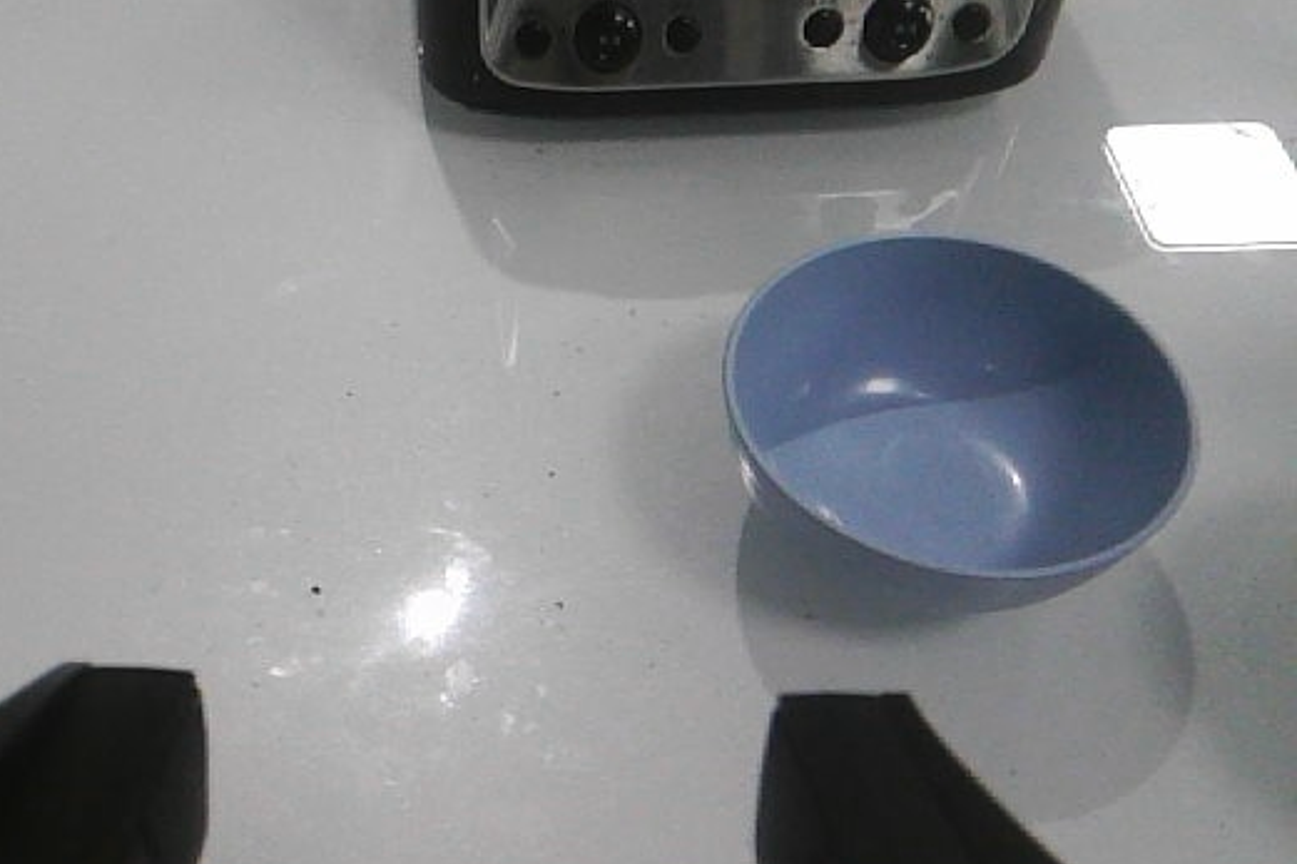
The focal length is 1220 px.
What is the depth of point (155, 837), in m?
0.101
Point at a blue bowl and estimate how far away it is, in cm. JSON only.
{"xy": [944, 399], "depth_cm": 42.3}
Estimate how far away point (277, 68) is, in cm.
55.6
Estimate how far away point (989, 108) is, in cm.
52.5
